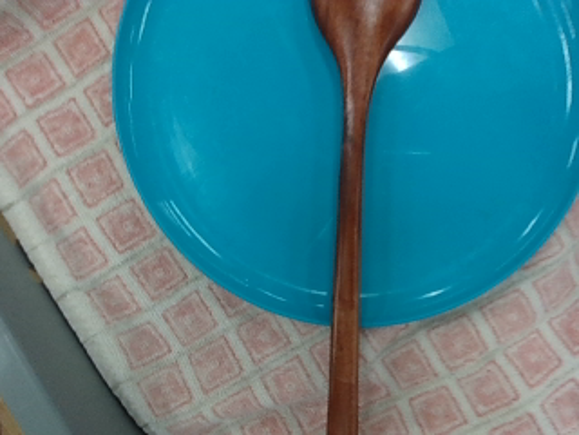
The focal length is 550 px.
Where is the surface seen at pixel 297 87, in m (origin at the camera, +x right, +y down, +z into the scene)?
(0.000, -0.048, 0.207)

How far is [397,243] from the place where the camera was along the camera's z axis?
21.1 cm

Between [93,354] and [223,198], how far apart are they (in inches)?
3.29

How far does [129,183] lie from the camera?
0.714 feet

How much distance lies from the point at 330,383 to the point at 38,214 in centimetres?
13.1

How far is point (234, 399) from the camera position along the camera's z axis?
0.222 metres

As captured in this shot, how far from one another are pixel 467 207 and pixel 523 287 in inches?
1.47

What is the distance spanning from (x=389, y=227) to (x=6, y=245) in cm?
15.0

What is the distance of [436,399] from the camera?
21.8 centimetres

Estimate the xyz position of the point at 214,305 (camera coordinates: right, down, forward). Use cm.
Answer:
(-3.4, 3.6, 22.2)

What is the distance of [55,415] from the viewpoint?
7.82 inches

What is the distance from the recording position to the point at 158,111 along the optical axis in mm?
207

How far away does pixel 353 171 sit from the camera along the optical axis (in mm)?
196

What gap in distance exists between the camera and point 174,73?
207 mm

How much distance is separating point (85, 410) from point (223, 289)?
68 mm

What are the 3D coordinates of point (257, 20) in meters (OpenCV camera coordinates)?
(-0.015, -0.072, 0.205)

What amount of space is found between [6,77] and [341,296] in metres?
0.153

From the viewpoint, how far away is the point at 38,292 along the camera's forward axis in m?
0.222
